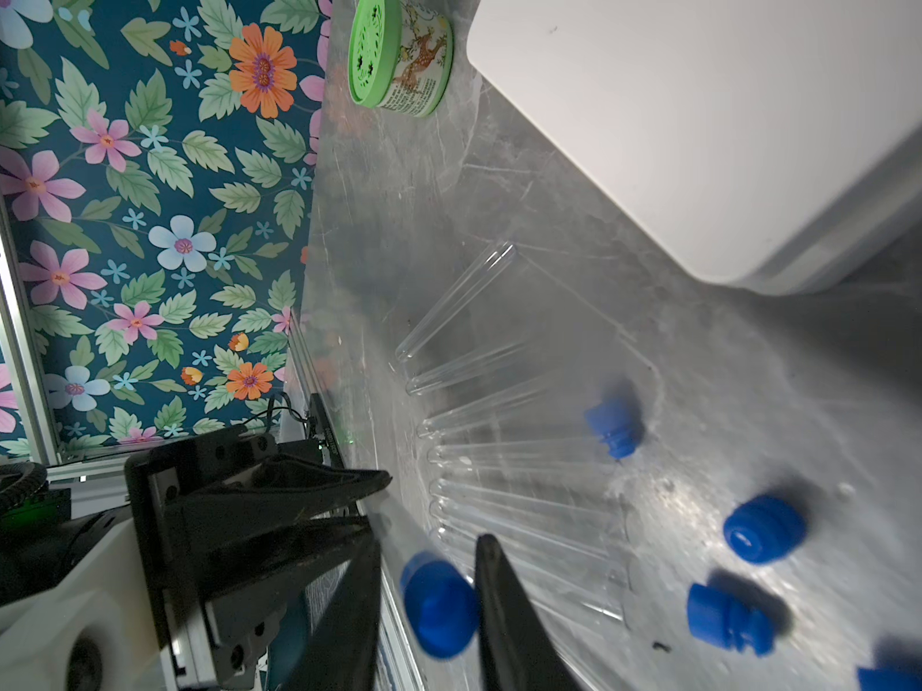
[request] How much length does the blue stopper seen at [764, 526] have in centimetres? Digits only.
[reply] 2.0
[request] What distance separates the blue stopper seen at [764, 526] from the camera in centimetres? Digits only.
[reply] 10.9
